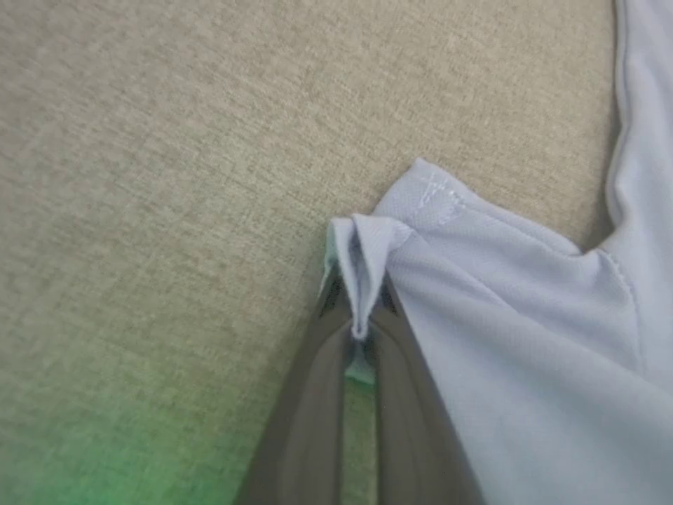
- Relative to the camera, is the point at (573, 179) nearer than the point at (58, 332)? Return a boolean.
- False
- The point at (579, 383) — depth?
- I'd estimate 0.098 metres.
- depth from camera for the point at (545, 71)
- The camera is 0.122 metres from the point at (545, 71).
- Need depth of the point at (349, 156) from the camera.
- Close to 0.097 metres.
